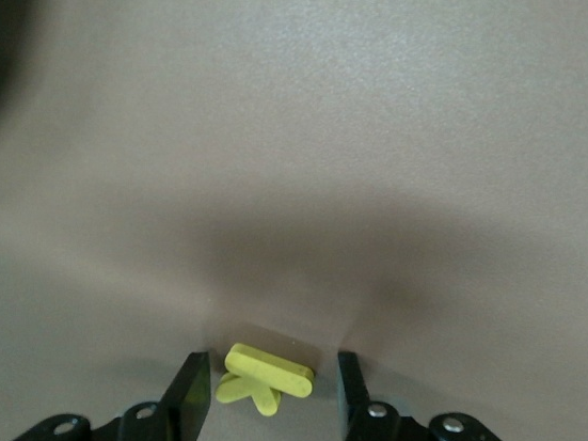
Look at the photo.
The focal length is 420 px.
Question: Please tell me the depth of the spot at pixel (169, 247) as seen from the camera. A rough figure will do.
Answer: Close to 6 inches.

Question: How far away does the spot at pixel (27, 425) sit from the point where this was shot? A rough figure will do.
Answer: I'd estimate 7 inches.

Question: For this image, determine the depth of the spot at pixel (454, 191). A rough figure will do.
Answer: Close to 5 inches.

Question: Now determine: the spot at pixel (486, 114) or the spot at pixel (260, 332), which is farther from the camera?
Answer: It would be the spot at pixel (260, 332).

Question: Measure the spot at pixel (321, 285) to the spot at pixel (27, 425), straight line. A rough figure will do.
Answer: Close to 5 inches.

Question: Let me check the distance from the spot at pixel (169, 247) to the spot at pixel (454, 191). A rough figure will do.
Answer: I'd say 4 inches.

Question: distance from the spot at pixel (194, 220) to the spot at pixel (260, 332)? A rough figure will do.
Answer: Around 2 inches.

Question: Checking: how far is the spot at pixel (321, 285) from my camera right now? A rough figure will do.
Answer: I'd estimate 6 inches.

